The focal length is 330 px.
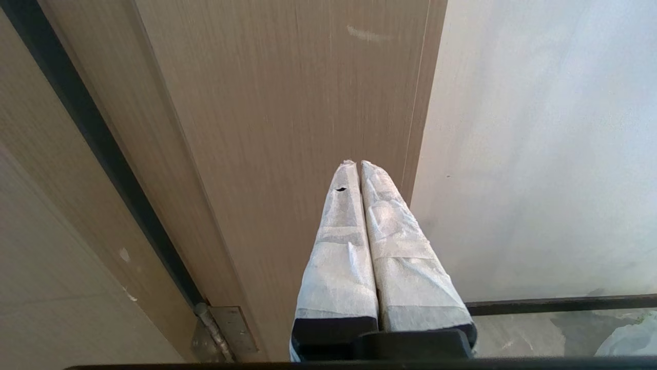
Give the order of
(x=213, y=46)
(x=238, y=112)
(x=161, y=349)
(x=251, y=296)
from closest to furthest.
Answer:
(x=213, y=46) → (x=238, y=112) → (x=161, y=349) → (x=251, y=296)

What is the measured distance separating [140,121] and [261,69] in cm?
12.2

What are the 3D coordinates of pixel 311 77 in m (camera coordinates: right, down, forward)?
(-0.013, -0.082, 0.243)

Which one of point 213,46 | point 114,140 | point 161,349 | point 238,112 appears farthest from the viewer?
point 161,349

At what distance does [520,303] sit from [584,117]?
520 millimetres

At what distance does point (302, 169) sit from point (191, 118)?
100 millimetres

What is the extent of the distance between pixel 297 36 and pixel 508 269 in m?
0.674

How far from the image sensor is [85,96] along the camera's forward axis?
26.6cm

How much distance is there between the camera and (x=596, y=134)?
0.472 metres

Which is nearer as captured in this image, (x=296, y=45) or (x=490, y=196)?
(x=296, y=45)

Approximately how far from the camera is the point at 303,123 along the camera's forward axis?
0.268 meters

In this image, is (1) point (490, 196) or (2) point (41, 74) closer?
(2) point (41, 74)

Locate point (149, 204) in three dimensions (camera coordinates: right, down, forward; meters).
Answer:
(-0.188, 0.016, 0.351)

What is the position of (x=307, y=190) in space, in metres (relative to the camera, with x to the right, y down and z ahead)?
(-0.020, 0.000, 0.318)

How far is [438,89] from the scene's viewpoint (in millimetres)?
421

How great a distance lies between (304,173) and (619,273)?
0.803 meters

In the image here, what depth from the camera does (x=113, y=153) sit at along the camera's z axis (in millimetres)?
299

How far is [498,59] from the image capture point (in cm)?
39.7

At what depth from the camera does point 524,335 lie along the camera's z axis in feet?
2.468

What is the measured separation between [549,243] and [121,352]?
0.708 meters

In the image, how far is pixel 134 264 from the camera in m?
0.331

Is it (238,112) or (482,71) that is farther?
(482,71)

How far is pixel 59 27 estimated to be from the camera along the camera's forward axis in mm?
233
